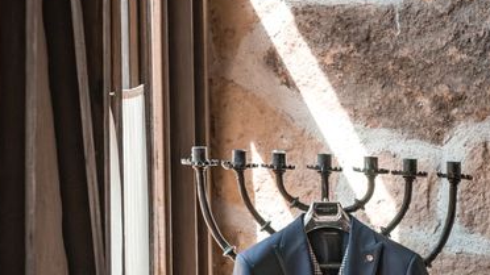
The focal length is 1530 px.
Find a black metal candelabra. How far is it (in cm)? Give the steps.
Location: (324, 173)
Opposite edges: (195, 183), (456, 196)
Apparent span = √((456 - 195)² + (196 - 183)²) = 261 px
Physical span ≈ 57.8 cm
Depth = focal length × physical span / apparent span = 1530 × 57.8 / 261 = 338.8 cm
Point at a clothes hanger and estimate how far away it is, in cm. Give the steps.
Location: (327, 224)
Opposite edges: (323, 201), (336, 270)
Apparent span = √((336 - 323)² + (270 - 201)²) = 70 px
Physical span ≈ 15.4 cm
Depth = focal length × physical span / apparent span = 1530 × 15.4 / 70 = 336.6 cm
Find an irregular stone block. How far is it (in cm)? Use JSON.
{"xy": [410, 59], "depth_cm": 379.1}
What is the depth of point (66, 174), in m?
2.69
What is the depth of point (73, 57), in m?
2.67
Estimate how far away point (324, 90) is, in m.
3.81
